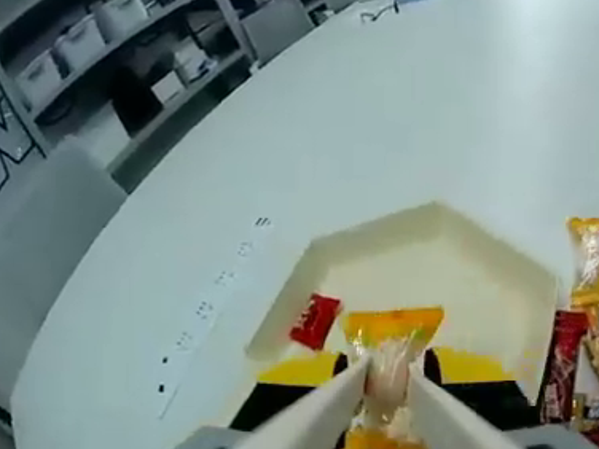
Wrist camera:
- Find the distance between point (209, 218) and the camera.
- 18.8 in
- Is point (564, 161) more in the foreground than point (418, 42)?
- yep
- Checking: how far is point (276, 150) from my camera right now?
- 20.3 in
